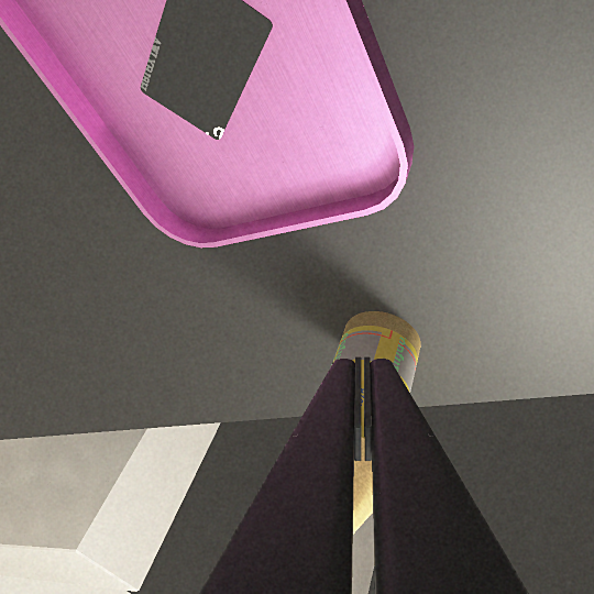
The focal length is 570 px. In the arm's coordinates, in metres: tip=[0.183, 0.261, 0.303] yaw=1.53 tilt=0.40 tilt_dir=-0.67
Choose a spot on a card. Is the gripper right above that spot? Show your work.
Card: at (205, 59)
Where the gripper would land: (466, 35)
Error right in the picture: about -0.141 m
Error up in the picture: about -0.023 m
Picture right, in the arm's axes = (cos(yaw), sin(yaw)) = (cos(1.53), sin(1.53)) = (0.041, 0.999)
Picture up, in the arm's axes = (-sin(yaw), cos(yaw)) = (-0.999, 0.041)
Move = error right * picture right + error up * picture up = -0.141 * (0.041, 0.999) + (-0.023) * (-0.999, 0.041) = (0.017, -0.142) m
Goal = tip + move = (0.183, 0.261) + (0.017, -0.142) = (0.200, 0.119) m
Length of the move = sqrt(0.017^2 + (-0.142)^2) = 0.143 m
Lined up (within 0.02 m)? 0.143 >= 0.02, so no
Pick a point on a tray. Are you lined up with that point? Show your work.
Tray: at (273, 138)
Where the gripper would land: (466, 35)
Error right in the picture: about -0.107 m
Error up in the picture: about -0.066 m
Picture right, in the arm's axes = (cos(yaw), sin(yaw)) = (cos(1.53), sin(1.53)) = (0.041, 0.999)
Picture up, in the arm's axes = (-sin(yaw), cos(yaw)) = (-0.999, 0.041)
Move = error right * picture right + error up * picture up = -0.107 * (0.041, 0.999) + (-0.066) * (-0.999, 0.041) = (0.062, -0.110) m
Goal = tip + move = (0.183, 0.261) + (0.062, -0.110) = (0.245, 0.151) m
Length of the move = sqrt(0.062^2 + (-0.110)^2) = 0.126 m
Lined up (within 0.02 m)? 0.126 >= 0.02, so no
